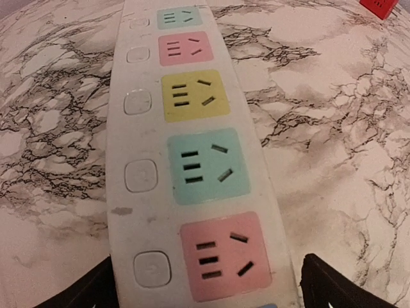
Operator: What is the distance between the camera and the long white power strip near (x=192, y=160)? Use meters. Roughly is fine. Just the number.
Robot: 0.10
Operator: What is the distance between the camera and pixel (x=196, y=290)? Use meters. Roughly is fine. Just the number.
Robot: 0.07
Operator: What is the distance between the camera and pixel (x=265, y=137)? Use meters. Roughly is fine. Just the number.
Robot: 0.14
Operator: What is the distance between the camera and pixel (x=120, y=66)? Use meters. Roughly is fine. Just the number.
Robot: 0.12
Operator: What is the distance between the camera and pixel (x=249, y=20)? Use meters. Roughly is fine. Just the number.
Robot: 0.20
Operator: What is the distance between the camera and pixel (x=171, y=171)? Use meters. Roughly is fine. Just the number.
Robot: 0.09
